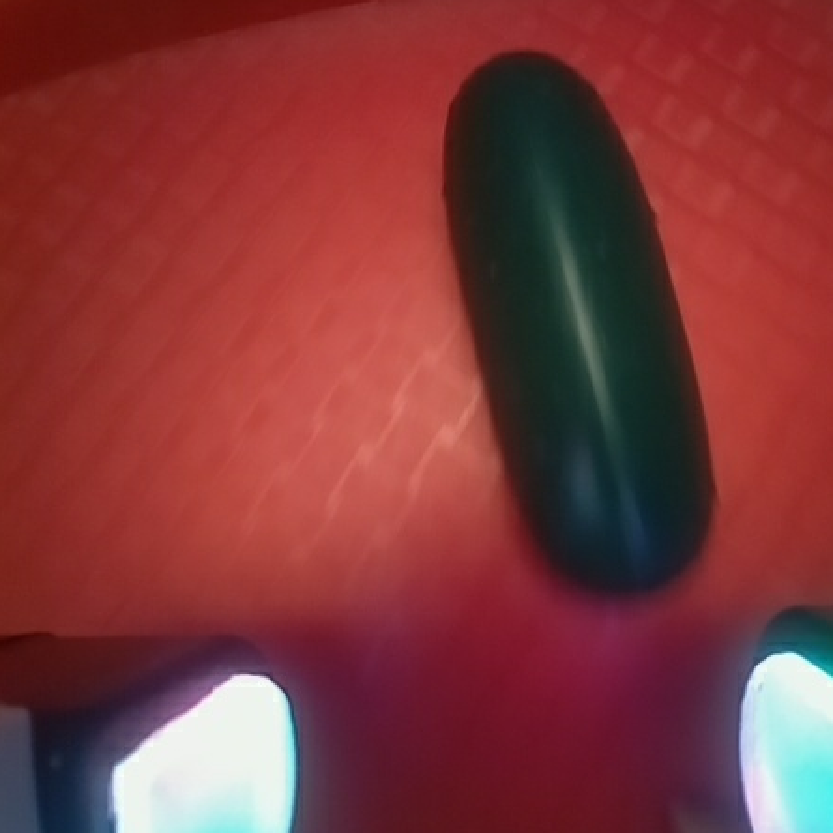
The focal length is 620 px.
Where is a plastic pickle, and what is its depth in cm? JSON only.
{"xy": [577, 319], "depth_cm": 8.0}
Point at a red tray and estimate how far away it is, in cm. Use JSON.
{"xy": [156, 356], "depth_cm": 9.6}
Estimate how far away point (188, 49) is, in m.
0.101
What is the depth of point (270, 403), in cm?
9.6
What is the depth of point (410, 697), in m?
0.092
